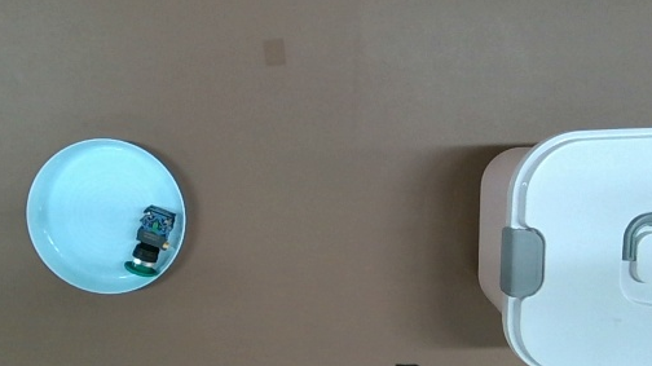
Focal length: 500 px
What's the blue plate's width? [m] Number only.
0.187

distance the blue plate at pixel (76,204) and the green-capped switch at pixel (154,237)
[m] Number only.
0.107

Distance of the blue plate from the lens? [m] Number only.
0.597

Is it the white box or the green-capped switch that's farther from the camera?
green-capped switch

